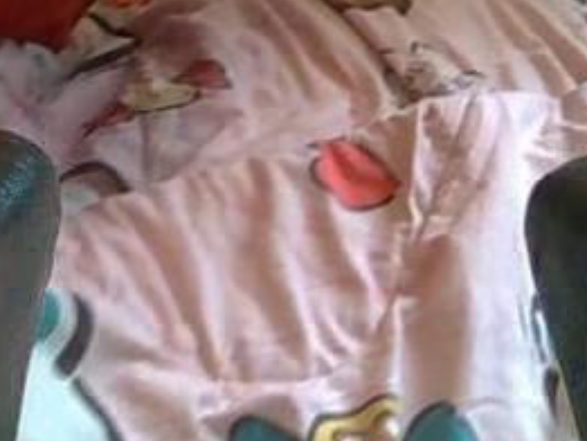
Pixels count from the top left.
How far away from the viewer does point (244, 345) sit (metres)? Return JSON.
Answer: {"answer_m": 0.464}
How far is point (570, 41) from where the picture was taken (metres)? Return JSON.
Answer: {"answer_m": 0.864}
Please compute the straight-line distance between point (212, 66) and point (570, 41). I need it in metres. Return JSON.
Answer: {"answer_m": 0.376}
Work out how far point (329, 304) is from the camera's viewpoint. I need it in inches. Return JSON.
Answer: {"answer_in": 19.8}
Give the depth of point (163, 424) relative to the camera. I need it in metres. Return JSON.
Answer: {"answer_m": 0.412}
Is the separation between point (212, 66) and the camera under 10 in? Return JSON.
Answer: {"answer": false}
